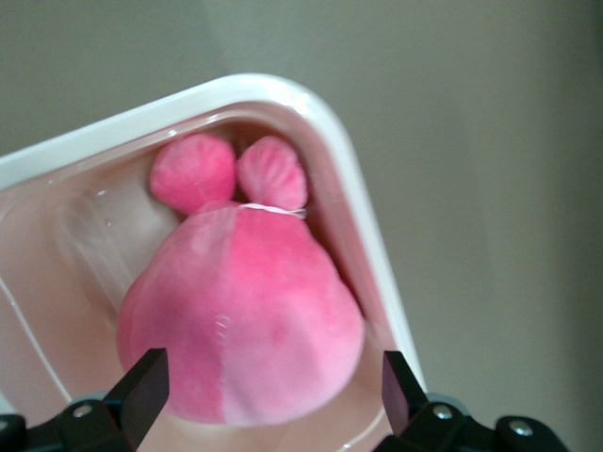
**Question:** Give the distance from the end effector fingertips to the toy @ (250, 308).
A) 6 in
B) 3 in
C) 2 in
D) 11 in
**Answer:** C

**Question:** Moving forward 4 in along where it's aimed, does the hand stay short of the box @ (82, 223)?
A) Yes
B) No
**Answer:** A

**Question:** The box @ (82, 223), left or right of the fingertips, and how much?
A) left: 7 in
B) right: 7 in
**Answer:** A

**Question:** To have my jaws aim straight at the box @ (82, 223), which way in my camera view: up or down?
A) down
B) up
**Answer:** B

